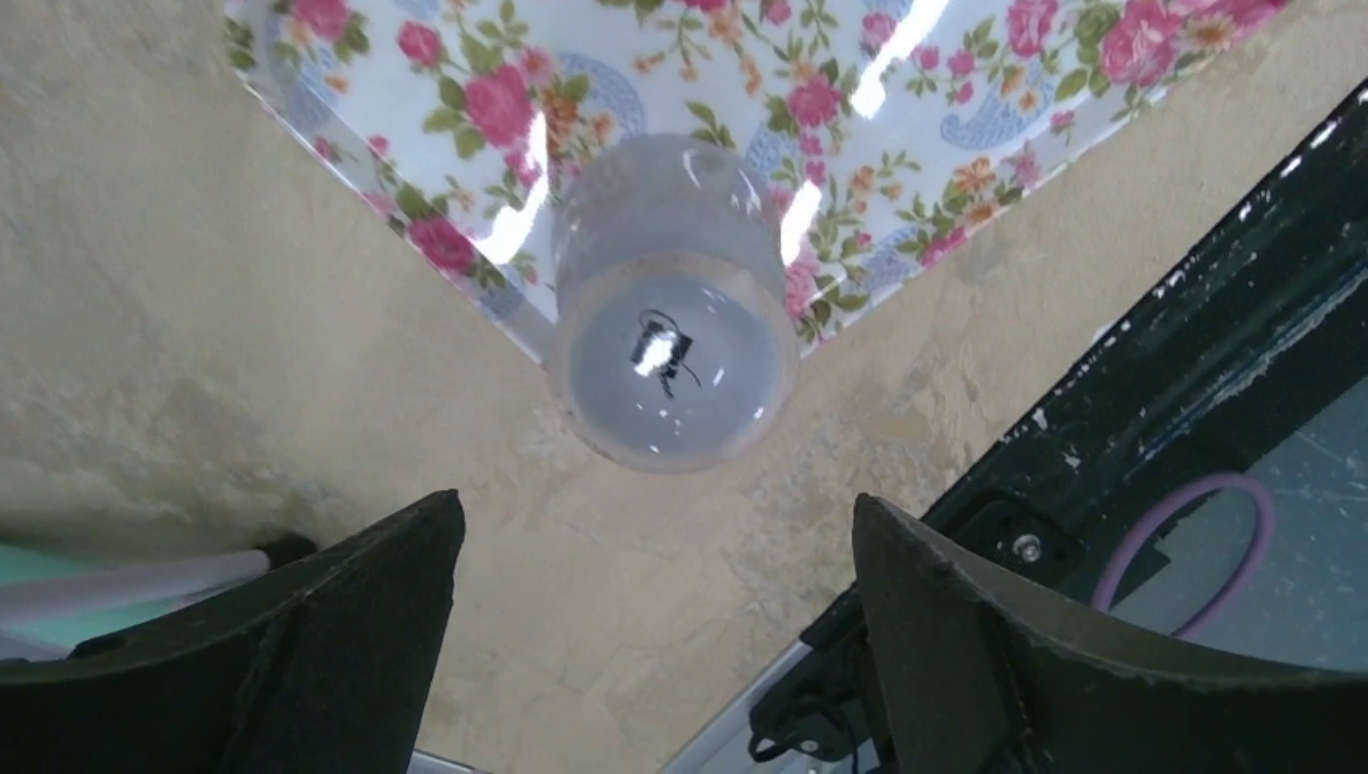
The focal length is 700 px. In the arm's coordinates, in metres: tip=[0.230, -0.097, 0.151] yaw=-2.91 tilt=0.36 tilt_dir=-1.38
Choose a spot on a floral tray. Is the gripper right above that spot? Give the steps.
Floral tray: at (904, 108)
Spot straight below the gripper: (661, 404)
Gap right in the image ~ 0.084 m
Gap up in the image ~ 0.068 m
Image right, in the arm's axes = (cos(yaw), sin(yaw)) = (cos(-2.91), sin(-2.91)) = (-0.973, -0.230)
Image up, in the arm's axes = (-sin(yaw), cos(yaw)) = (0.230, -0.973)
Move = gap right * image right + gap up * image up = 0.084 * (-0.973, -0.230) + 0.068 * (0.230, -0.973) = (-0.066, -0.085) m
Target = tip + move = (0.230, -0.097) + (-0.066, -0.085) = (0.164, -0.182) m
Length of the move = sqrt((-0.066)**2 + (-0.085)**2) = 0.108 m
Lined up (within 0.02 m)? 0.108 >= 0.02, so no
